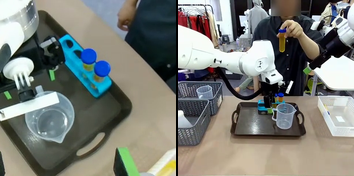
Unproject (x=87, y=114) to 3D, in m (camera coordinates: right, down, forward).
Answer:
(0.000, 0.065, 0.517)

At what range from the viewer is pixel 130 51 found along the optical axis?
59.6 centimetres

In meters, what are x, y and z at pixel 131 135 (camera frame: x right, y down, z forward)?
(0.113, 0.119, 0.517)

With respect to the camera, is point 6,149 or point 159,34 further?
point 159,34

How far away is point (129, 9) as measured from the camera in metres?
0.691

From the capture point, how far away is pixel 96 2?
72.12 inches

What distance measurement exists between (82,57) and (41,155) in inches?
9.71

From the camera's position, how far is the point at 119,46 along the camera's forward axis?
1.961ft

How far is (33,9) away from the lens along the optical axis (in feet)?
0.724

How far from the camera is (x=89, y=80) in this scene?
1.666 feet

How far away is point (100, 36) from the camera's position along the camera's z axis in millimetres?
600

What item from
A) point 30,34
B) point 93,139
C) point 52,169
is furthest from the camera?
point 93,139

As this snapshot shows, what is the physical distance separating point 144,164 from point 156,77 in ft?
0.794

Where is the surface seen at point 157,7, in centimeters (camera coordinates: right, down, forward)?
(20.3, -22.6, 54.6)

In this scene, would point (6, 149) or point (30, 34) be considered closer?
point (30, 34)

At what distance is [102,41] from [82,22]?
0.288 ft

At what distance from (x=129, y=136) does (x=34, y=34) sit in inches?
14.45

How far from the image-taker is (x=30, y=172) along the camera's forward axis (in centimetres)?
45.8

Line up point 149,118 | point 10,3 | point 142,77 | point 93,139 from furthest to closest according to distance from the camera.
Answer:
point 142,77 → point 149,118 → point 93,139 → point 10,3

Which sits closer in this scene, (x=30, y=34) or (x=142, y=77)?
(x=30, y=34)

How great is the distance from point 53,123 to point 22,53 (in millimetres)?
260

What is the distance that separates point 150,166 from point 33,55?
0.413m

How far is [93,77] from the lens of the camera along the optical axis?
0.486 meters
